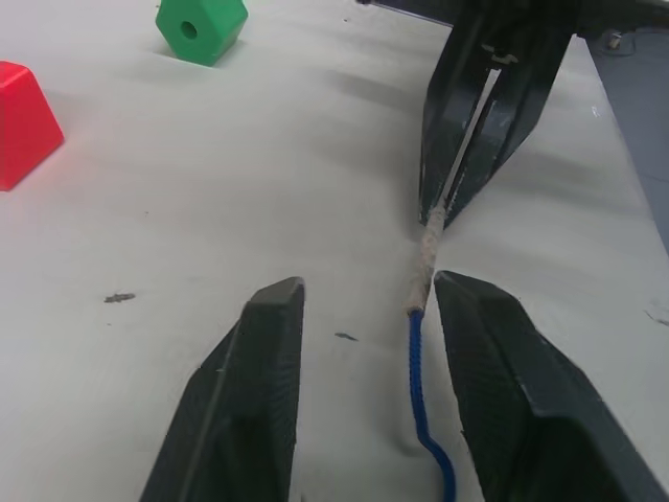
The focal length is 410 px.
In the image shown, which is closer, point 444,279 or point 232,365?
point 232,365

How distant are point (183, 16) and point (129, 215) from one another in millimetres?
99

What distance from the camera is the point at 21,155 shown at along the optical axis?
0.131 m

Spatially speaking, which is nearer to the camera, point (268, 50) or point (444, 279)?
point (444, 279)

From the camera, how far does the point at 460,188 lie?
0.401ft

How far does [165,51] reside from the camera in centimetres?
19.6

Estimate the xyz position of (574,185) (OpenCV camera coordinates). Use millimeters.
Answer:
(94, -25, 159)

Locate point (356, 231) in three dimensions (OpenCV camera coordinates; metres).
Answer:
(0.007, -0.006, 0.133)

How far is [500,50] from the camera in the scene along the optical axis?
0.124 m

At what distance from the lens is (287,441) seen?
2.81 inches

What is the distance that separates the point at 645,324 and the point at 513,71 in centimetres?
8.6

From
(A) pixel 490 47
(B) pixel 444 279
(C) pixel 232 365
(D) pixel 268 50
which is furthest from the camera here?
(D) pixel 268 50

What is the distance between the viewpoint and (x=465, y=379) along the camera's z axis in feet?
0.251

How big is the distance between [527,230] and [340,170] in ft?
0.225

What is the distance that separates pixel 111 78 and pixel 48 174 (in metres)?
0.061

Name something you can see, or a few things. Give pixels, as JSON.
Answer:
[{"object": "lace", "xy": [417, 381]}]

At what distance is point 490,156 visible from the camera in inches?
4.67

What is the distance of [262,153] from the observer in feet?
0.505
